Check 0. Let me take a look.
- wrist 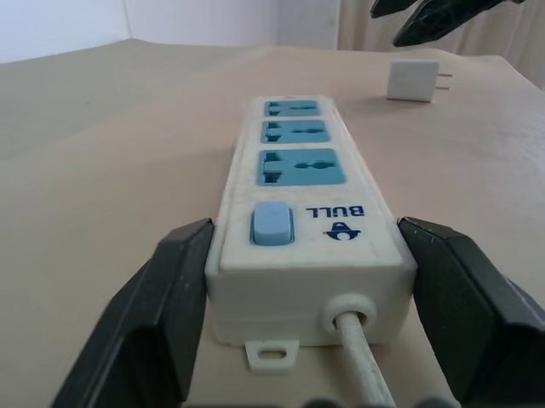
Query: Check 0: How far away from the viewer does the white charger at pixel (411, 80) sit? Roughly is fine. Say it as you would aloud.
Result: three hundred twenty-six millimetres
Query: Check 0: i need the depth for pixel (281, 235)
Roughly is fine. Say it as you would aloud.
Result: ninety-three millimetres
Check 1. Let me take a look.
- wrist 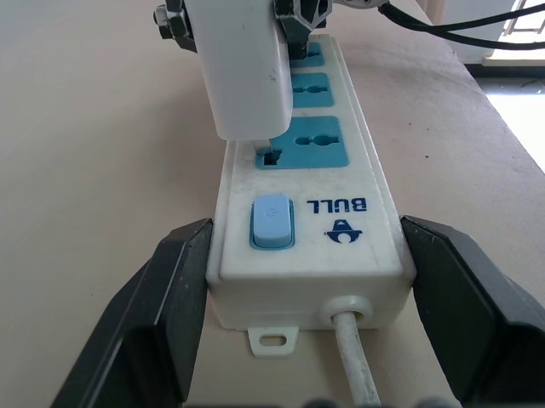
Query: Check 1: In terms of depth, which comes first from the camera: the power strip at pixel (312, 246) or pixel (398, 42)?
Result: the power strip at pixel (312, 246)
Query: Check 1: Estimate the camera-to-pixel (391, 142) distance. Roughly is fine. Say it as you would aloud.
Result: one hundred seventy-six millimetres
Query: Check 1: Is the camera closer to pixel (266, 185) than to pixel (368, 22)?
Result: yep
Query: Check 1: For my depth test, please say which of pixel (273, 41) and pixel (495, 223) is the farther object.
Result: pixel (495, 223)
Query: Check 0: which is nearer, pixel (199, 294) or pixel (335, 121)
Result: pixel (199, 294)
